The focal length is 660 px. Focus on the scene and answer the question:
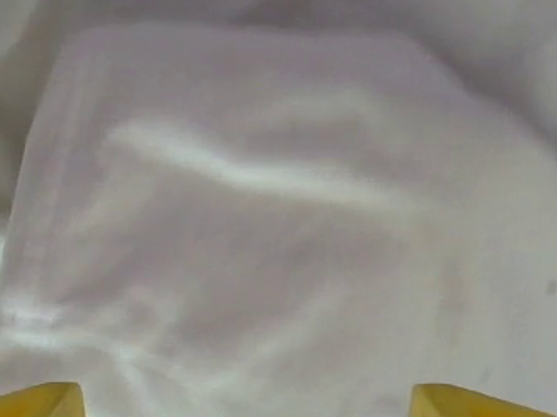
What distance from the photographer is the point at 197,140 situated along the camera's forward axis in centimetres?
17.4

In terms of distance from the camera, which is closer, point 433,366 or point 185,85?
point 185,85

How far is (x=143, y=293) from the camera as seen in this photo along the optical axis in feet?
0.576

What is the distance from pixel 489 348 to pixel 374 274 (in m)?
0.046

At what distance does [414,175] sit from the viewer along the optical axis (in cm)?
18.9

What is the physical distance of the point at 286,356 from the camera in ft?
0.621

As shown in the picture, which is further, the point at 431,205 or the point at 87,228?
the point at 431,205

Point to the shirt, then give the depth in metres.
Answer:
(238, 221), 0.184 metres

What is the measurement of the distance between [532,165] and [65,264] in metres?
0.138

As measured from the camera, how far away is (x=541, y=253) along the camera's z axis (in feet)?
0.673

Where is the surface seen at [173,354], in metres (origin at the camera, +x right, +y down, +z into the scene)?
(-0.029, 0.040, 0.180)

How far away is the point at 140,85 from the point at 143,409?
3.47 inches

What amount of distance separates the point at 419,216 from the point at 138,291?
0.083 meters

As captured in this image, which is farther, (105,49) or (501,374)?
(501,374)

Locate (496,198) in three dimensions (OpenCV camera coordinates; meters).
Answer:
(0.064, -0.003, 0.196)

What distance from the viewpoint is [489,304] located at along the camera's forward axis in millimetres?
206

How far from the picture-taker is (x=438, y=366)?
20.6cm

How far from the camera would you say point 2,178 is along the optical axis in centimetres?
17.0
